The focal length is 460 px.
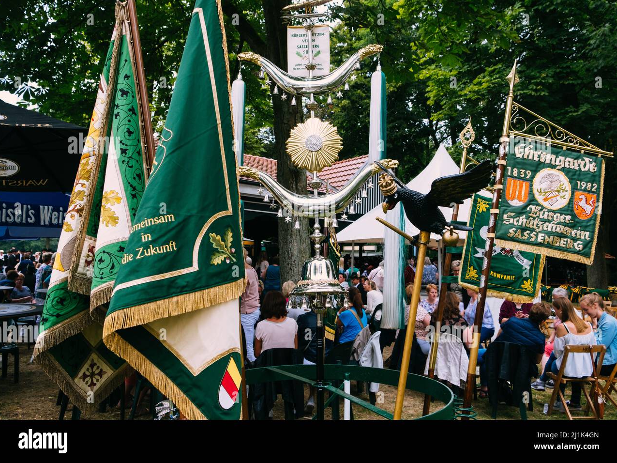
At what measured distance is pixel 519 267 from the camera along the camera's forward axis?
5.35 m

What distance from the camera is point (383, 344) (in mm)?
7722

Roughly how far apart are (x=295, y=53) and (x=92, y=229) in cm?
143

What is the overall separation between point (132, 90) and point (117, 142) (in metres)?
0.28

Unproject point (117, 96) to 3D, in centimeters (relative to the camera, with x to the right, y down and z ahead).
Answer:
(-91, -65, 220)

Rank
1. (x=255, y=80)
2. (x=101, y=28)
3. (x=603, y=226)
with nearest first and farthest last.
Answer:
(x=101, y=28)
(x=255, y=80)
(x=603, y=226)

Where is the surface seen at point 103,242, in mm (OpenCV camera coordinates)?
(-906, 50, 2032)

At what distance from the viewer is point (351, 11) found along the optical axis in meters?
5.88

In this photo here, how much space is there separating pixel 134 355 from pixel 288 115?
161 inches

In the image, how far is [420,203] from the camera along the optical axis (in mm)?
1999

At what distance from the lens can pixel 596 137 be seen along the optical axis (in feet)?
49.4

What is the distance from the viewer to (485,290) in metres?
3.46

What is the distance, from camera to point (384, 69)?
22.2ft

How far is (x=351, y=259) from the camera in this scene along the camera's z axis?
14.8 meters

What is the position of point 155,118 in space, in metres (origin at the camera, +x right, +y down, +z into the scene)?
(-2.97, -2.19, 8.92)

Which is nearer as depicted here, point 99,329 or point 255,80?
point 99,329

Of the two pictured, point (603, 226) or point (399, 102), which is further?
point (399, 102)

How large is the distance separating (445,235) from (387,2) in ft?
28.4

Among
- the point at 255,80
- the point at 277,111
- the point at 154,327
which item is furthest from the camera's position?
the point at 255,80

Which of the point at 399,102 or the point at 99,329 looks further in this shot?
the point at 399,102

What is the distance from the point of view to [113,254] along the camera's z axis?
202cm

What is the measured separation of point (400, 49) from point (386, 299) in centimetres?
506

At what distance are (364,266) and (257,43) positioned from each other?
52.8 ft
